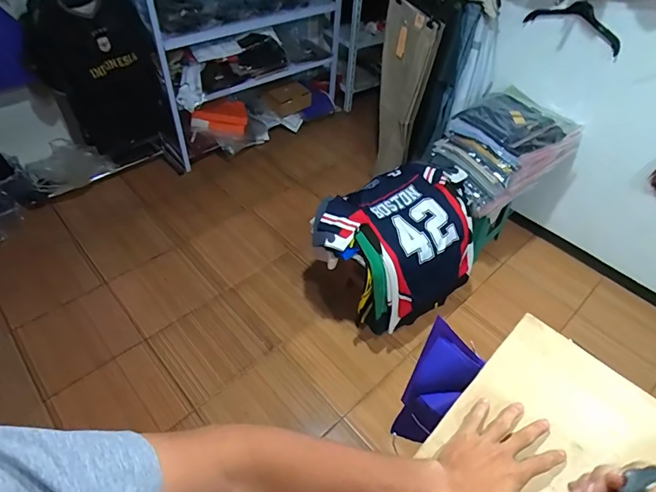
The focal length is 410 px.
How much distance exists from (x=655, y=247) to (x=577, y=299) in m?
0.38

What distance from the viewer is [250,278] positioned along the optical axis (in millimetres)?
1911

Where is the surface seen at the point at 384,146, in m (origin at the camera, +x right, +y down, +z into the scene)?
(0.323, -0.566, 2.311)

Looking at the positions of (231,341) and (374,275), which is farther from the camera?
(231,341)

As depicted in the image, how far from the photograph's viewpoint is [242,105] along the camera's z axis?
95.24 inches

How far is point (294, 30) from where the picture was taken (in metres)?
2.38

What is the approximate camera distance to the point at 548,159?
1.60 metres

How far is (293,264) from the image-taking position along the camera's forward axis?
78.35 inches

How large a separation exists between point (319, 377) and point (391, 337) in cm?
34.8

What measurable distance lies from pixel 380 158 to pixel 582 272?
1.20 m

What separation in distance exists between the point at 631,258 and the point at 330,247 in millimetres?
1471

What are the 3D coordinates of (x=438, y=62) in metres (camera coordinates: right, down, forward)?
(0.488, -0.814, 1.800)

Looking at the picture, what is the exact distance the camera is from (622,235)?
6.094ft

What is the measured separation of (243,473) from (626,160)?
6.491 feet

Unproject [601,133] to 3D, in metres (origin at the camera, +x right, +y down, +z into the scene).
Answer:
(1.181, -0.484, 1.750)

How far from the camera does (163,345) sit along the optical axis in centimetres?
166.8

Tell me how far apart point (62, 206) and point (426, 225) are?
1813 millimetres

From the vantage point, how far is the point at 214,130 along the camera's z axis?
2372 mm

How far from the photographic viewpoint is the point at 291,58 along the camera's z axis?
2466 mm

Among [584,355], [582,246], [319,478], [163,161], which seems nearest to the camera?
[319,478]

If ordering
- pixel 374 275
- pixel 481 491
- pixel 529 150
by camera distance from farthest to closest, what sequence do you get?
pixel 529 150 → pixel 374 275 → pixel 481 491

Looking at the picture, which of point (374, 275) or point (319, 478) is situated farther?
point (374, 275)

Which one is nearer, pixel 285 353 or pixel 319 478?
pixel 319 478
